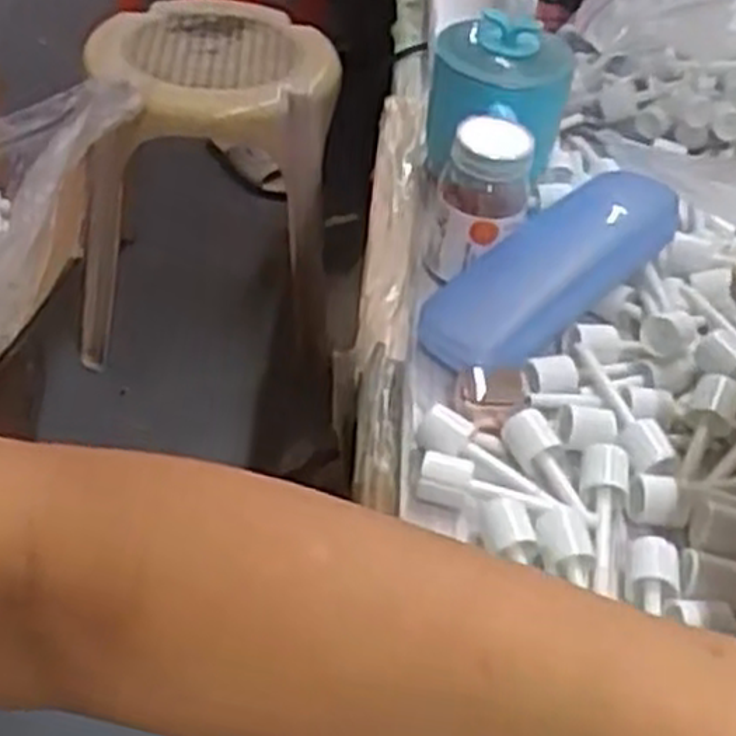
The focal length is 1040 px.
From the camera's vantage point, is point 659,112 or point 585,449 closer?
point 585,449

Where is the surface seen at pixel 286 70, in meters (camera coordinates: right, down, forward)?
(-0.104, -0.383, 1.322)

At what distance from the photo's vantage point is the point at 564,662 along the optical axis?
21.7 cm

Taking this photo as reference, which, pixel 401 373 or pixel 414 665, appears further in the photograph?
pixel 401 373

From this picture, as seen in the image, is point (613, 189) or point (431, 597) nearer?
point (431, 597)

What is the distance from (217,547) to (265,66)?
1.196 m

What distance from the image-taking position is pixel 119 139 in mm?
1317

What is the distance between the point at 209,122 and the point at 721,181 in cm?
88.5

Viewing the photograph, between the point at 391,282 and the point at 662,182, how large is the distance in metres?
0.148

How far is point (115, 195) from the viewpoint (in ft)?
4.626

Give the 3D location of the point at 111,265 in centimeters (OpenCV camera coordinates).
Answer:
(-38.6, -15.6, 157.3)

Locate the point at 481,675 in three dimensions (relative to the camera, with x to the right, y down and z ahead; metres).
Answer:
(0.024, 0.064, 0.224)

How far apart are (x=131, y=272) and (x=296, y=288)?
287 mm

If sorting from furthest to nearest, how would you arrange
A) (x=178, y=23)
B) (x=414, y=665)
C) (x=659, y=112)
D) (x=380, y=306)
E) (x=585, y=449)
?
(x=178, y=23)
(x=659, y=112)
(x=380, y=306)
(x=585, y=449)
(x=414, y=665)

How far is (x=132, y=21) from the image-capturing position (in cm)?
145.9

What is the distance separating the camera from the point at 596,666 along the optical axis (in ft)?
0.704

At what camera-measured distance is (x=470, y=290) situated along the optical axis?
51.5cm

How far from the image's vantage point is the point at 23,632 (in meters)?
0.258

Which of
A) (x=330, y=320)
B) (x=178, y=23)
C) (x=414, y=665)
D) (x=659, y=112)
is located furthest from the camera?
(x=330, y=320)

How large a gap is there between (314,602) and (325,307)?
1.466m

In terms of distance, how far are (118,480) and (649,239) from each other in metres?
0.343

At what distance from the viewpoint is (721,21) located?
0.613 meters

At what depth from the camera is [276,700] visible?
243 millimetres
